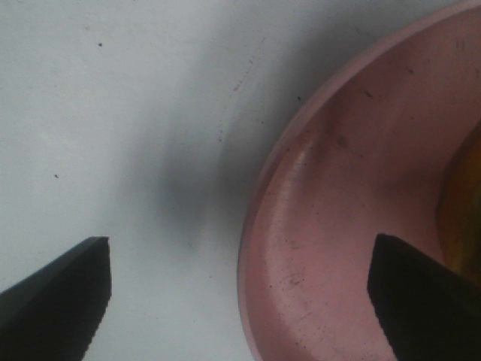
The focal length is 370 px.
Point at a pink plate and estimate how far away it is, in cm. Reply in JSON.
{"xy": [353, 172], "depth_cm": 14.7}
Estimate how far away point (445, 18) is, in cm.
12.8
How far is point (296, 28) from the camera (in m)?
0.13
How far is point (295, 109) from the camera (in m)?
0.14
